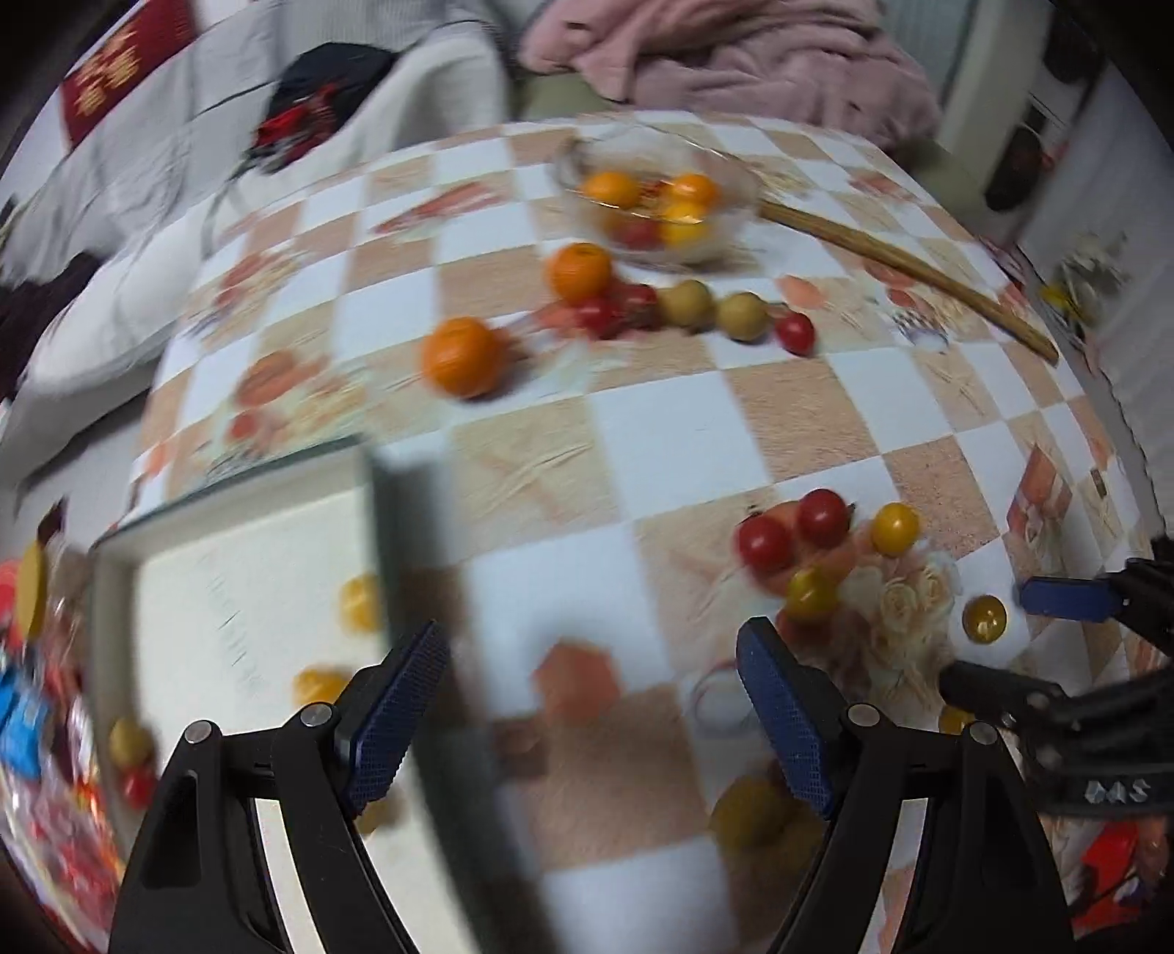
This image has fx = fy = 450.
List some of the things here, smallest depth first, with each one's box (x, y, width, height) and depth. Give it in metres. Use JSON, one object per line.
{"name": "yellow cherry tomato", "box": [340, 573, 42, 60], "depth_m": 0.145}
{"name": "yellow cherry tomato", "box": [784, 567, 54, 58], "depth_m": 0.148}
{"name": "red cherry tomato", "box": [735, 513, 58, 60], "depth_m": 0.157}
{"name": "yellow cherry tomato", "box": [871, 502, 50, 56], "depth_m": 0.158}
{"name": "red cherry tomato", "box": [797, 489, 53, 59], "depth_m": 0.160}
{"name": "yellow cherry tomato", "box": [660, 200, 50, 48], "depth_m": 0.196}
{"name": "green-brown round fruit", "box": [716, 292, 54, 51], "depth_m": 0.199}
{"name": "red cherry tomato", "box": [775, 311, 41, 46], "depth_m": 0.202}
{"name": "green-brown round fruit", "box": [658, 279, 55, 53], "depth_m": 0.203}
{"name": "red cherry tomato", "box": [615, 216, 47, 35], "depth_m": 0.206}
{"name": "red cherry tomato", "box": [614, 284, 47, 46], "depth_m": 0.206}
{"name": "red cherry tomato", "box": [576, 297, 48, 42], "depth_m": 0.206}
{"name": "yellow cherry tomato", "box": [666, 172, 54, 37], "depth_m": 0.230}
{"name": "clear glass bowl", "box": [553, 122, 206, 147], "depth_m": 0.250}

